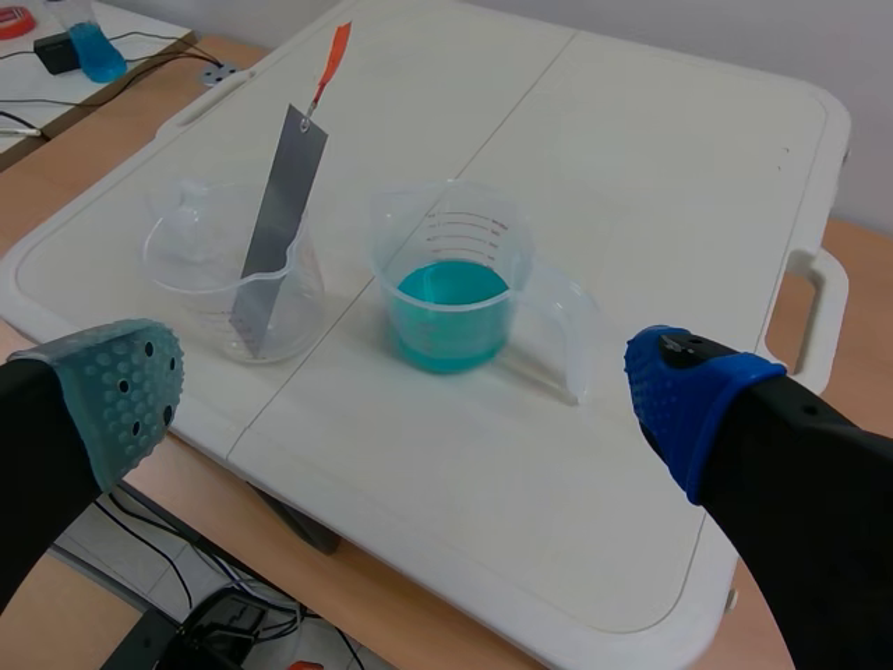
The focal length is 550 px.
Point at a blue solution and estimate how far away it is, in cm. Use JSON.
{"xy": [103, 63], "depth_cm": 92.1}
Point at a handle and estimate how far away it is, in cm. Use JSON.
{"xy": [230, 84], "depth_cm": 55.1}
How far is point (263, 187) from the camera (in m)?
0.34
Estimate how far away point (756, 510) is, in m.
0.08
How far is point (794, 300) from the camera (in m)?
0.39
